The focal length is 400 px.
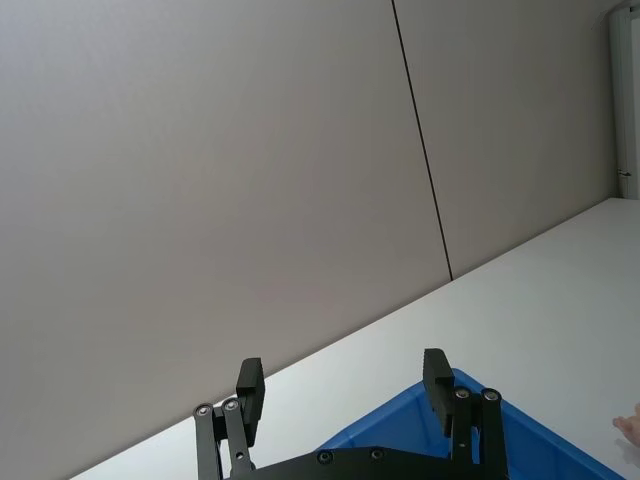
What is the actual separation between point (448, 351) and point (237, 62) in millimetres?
462

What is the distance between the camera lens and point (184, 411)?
0.54 m

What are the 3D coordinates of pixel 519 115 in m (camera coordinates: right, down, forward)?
(0.346, -0.207, 0.684)

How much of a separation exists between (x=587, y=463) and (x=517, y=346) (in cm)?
22.5

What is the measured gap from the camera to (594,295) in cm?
53.2

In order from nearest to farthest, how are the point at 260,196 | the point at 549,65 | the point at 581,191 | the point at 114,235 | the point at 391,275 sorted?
the point at 114,235, the point at 260,196, the point at 391,275, the point at 549,65, the point at 581,191

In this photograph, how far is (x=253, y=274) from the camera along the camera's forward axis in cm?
55.4

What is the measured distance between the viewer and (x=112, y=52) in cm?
44.8

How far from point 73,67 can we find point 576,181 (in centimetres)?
84.8

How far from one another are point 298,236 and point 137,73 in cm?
28.8

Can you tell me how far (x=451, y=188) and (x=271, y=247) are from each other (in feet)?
1.05

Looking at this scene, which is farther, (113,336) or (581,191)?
(581,191)

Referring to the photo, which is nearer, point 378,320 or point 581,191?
point 378,320

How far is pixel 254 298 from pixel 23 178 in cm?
30.9

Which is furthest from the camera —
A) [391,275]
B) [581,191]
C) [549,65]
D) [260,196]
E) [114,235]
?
[581,191]

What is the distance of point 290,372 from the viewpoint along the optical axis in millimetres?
564

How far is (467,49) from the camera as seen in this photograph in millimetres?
622

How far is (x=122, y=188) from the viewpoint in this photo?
0.47m

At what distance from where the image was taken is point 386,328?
0.60 meters

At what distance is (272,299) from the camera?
57.0 cm

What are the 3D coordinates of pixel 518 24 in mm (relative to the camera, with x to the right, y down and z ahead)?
(327, -348, 647)

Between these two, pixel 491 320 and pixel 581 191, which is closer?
pixel 491 320

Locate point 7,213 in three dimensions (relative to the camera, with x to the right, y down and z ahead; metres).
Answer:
(-0.350, -0.023, 0.434)
